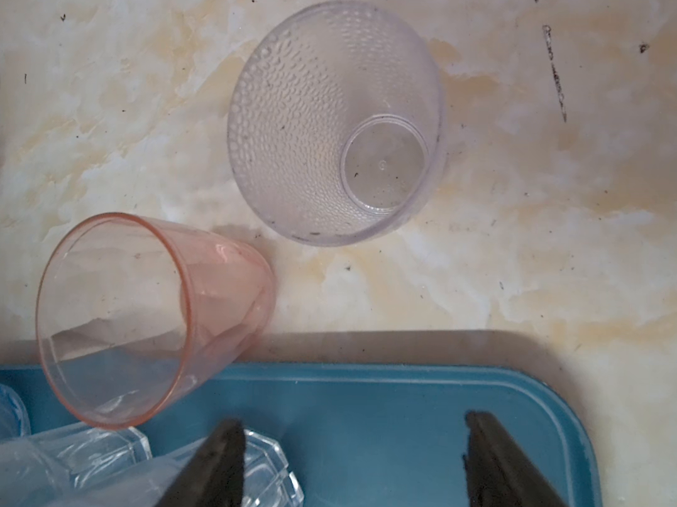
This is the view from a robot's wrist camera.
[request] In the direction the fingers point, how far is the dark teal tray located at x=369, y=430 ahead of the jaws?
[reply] 7.2 cm.
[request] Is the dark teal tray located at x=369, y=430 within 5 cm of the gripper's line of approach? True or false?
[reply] False.
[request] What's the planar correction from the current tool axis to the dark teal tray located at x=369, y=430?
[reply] Right 0.8 cm, down 8.5 cm.
